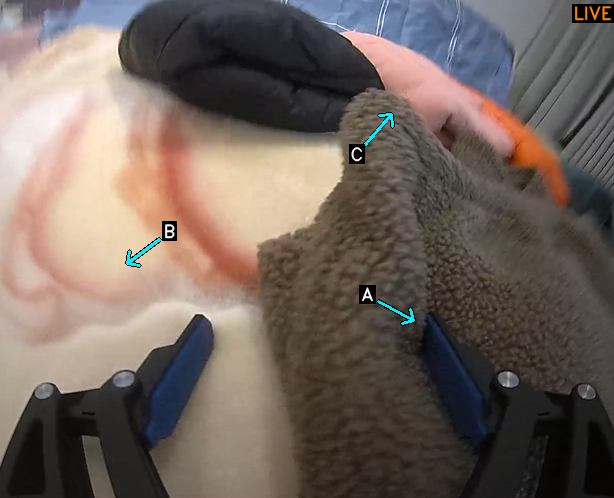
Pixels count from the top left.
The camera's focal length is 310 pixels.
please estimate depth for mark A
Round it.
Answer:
10 centimetres.
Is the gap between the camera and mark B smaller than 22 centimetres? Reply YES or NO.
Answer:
YES.
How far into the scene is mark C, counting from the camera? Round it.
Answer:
12 centimetres.
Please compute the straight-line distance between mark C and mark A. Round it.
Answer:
9 centimetres.
